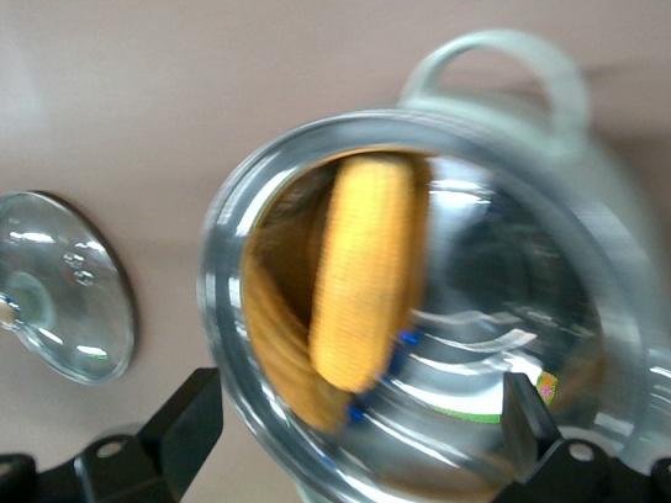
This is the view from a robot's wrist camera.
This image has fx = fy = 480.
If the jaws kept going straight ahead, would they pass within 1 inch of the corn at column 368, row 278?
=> yes
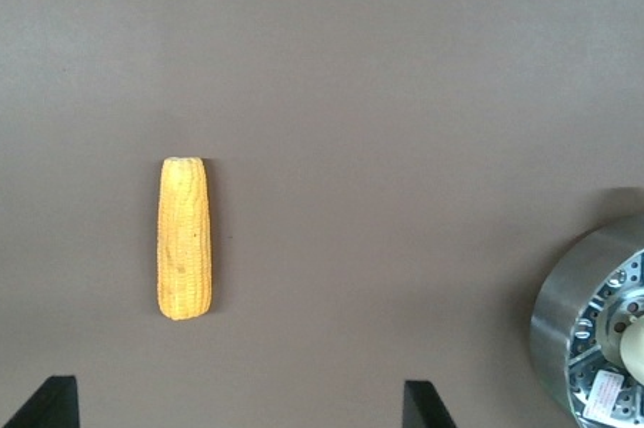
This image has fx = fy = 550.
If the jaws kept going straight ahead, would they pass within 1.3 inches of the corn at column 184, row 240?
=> no
